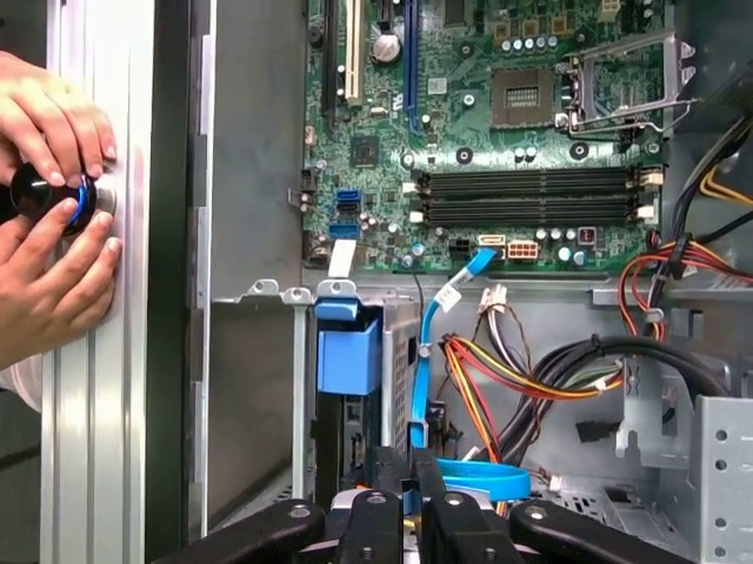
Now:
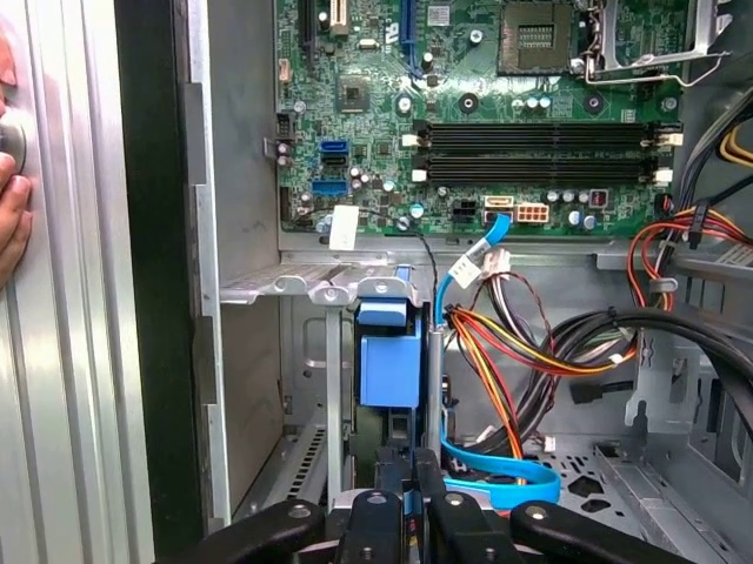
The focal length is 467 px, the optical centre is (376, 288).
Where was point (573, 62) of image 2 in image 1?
[557, 117]
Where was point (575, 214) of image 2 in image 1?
[565, 250]
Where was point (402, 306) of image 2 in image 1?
[354, 305]
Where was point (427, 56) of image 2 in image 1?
[425, 118]
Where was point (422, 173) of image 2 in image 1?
[419, 214]
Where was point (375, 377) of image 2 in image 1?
[331, 366]
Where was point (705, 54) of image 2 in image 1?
[674, 102]
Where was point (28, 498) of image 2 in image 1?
[84, 504]
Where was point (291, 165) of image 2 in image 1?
[312, 212]
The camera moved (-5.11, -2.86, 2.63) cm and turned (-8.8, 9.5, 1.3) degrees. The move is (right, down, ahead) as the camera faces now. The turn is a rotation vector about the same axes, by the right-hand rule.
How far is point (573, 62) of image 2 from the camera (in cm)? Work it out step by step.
Same point in image 1: (557, 117)
Lens distortion: small
With the camera's turn undone = (557, 117) rotated by (8.8, -9.5, -1.3) degrees = (477, 38)
Disparity in x = 477 - 573 = -96 px
Pixels from centre = 477 - 376 = 101 px
Depth = (focal length * move right - pixels from centre * move ahead) / disparity = (467 * (-5.11) - 101 * 2.63) / (-96) = (-2386.37 - 265.63) / (-96) = -2652 / (-96) = 27.6 cm
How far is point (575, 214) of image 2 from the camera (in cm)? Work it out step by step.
Same point in image 1: (565, 250)
Lens distortion: small
With the camera's turn undone = (565, 250) rotated by (8.8, -9.5, -1.3) degrees = (481, 177)
Disparity in x = 481 - 575 = -94 px
Pixels from centre = 481 - 376 = 105 px
Depth = (focal length * move right - pixels from centre * move ahead) / disparity = (467 * (-5.11) - 105 * 2.63) / (-94) = (-2386.37 - 276.15) / (-94) = -2662.52 / (-94) = 28.3 cm
